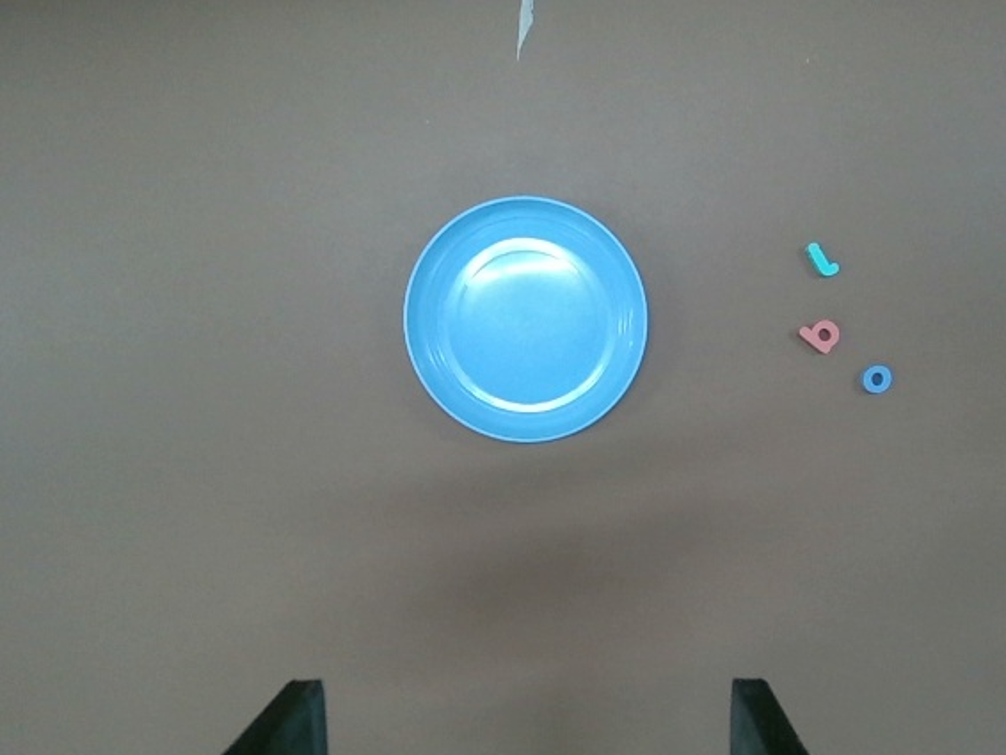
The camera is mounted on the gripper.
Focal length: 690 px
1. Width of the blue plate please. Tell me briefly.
Around 199 millimetres across.
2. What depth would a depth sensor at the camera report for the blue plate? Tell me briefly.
579 millimetres.
